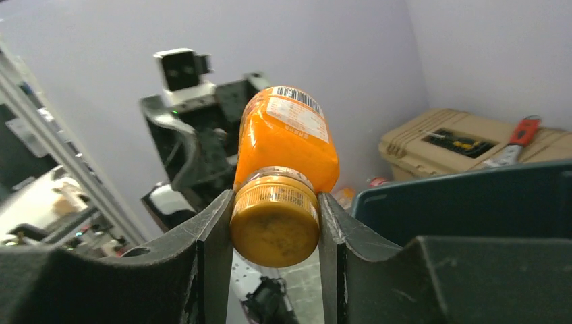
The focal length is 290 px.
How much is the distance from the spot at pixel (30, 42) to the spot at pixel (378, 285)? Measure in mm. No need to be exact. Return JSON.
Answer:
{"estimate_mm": 934}
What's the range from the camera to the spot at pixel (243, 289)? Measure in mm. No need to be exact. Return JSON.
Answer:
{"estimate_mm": 636}
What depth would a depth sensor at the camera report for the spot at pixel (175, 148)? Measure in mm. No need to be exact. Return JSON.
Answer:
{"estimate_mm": 260}
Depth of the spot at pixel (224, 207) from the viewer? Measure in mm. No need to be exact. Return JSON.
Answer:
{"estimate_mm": 117}
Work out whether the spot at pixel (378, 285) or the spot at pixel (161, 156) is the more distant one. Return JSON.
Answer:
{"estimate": "spot at pixel (161, 156)"}
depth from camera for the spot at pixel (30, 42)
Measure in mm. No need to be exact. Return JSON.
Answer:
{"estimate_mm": 678}
